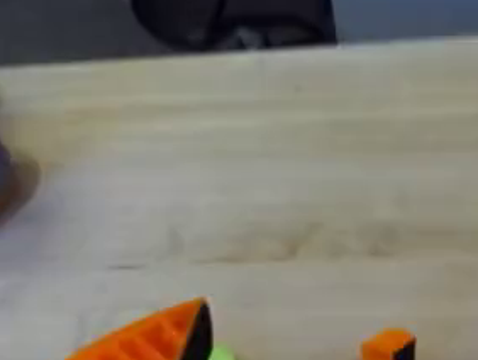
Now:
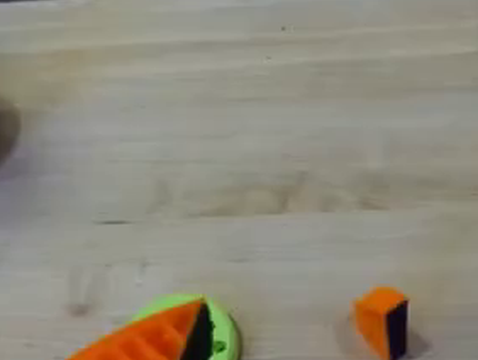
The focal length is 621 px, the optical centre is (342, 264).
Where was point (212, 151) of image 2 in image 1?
[225, 202]
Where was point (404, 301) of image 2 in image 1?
[411, 340]
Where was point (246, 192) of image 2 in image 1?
[256, 240]
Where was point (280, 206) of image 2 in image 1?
[289, 254]
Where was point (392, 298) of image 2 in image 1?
[399, 337]
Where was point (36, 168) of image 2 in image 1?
[52, 216]
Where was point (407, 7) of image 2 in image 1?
[416, 71]
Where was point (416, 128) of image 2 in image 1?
[424, 181]
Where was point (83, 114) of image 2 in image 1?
[101, 166]
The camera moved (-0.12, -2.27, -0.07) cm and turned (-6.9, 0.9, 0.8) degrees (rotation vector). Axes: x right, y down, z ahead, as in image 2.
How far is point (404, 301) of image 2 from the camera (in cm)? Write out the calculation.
Same point in image 1: (411, 340)
Lens distortion: small
Corrected for the turn = (411, 340) rotated by (6.9, -0.9, -0.8) degrees = (401, 264)
Shift in y = 264 − 301 = -37 px
Pixels from centre = 264 − 264 = 0 px
Depth = (focal length × move down − pixels from centre × move ahead) ÷ shift = (621 × (-2.27) − 0 × (-0.07)) ÷ (-37) = (-1409.67 − 0) ÷ (-37) = -1409.67 ÷ (-37) = 38.1 cm
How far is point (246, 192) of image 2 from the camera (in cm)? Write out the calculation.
Same point in image 1: (256, 240)
Lens distortion: small
Corrected for the turn = (256, 240) rotated by (6.9, -0.9, -0.8) degrees = (244, 166)
Shift in y = 166 − 192 = -26 px
Pixels from centre = 166 − 264 = -98 px
Depth = (focal length × move down − pixels from centre × move ahead) ÷ shift = (621 × (-2.27) − (-98) × (-0.07)) ÷ (-26) = (-1409.67 − 6.86) ÷ (-26) = -1416.53 ÷ (-26) = 54.5 cm
